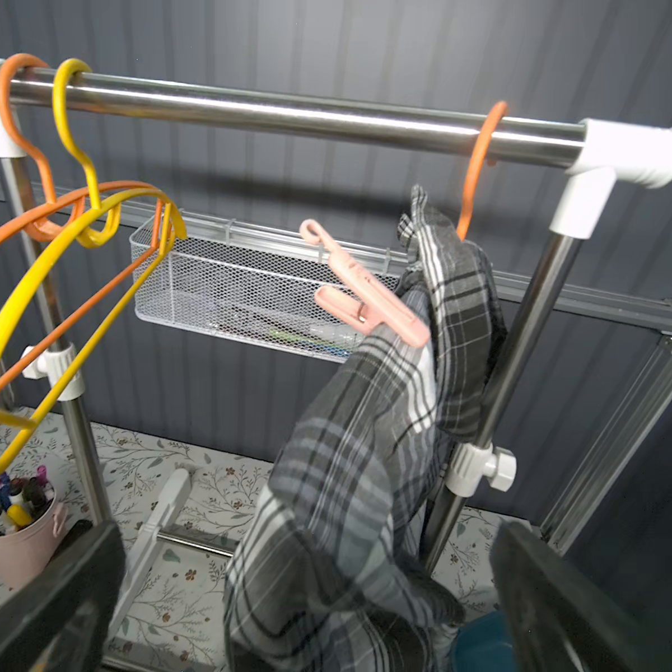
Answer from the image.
### You're looking through the wrist camera. How would you move to aim straight at the pink clothespin?
right 0.030 metres, up 0.019 metres

### How far is the grey plaid shirt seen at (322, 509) beyond where the jaws currently end, along the gripper axis?
approximately 0.031 metres

### how far do I still have to push forward to be even with the pink clothespin
approximately 0.100 metres

